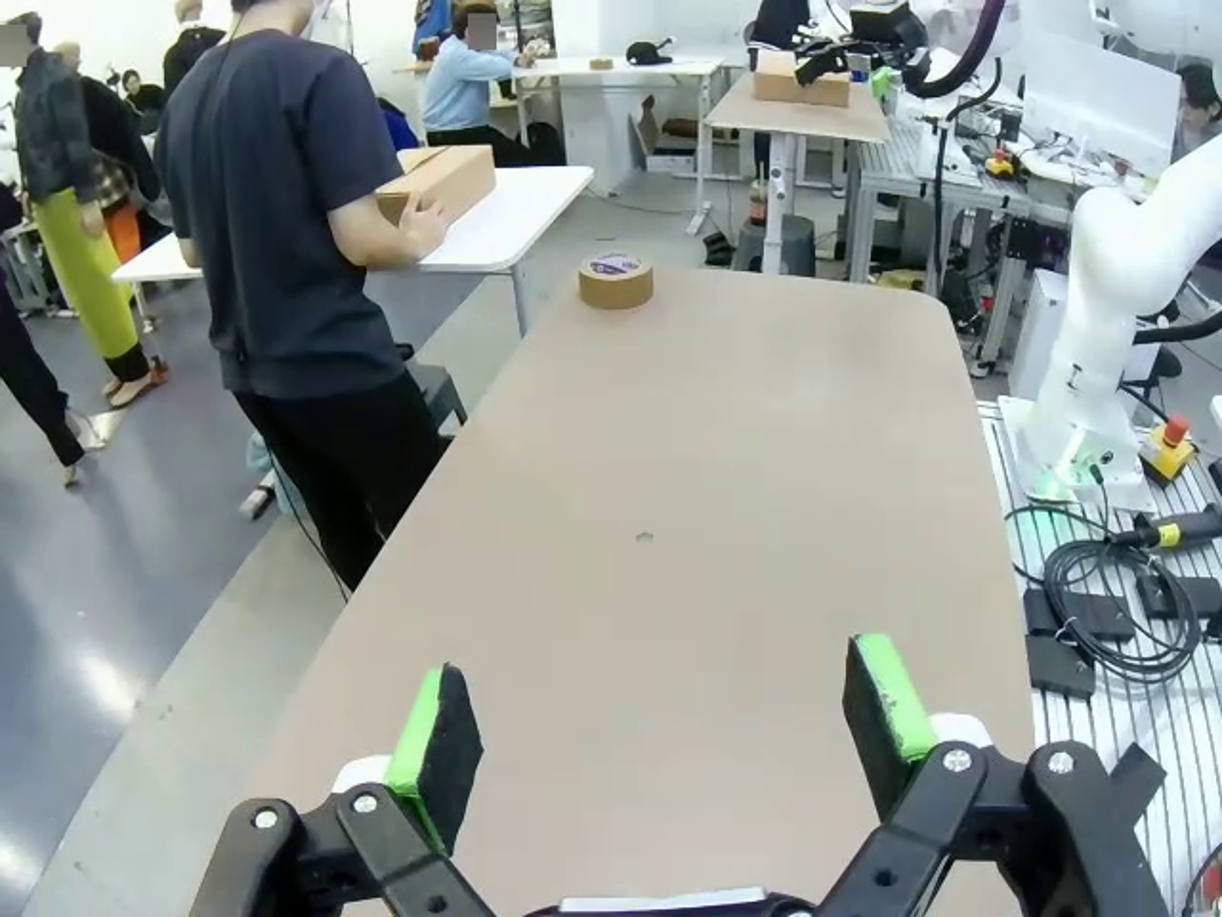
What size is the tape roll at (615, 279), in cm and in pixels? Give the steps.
Real size ≈ 10.4 cm
Edges: (579, 282), (652, 282)
Size in pixels = 652 - 579 = 73 px
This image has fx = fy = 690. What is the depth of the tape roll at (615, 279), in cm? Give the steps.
Depth = focal length × real size / size in pixels = 690 × 10.4 / 73 = 98.3 cm
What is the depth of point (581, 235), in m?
3.518
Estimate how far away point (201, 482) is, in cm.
214.1
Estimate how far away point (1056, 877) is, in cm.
7.6
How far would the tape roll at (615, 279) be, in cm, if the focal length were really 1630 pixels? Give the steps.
Depth = focal length × real size / size in pixels = 1630 × 10.4 / 73 = 232.2 cm
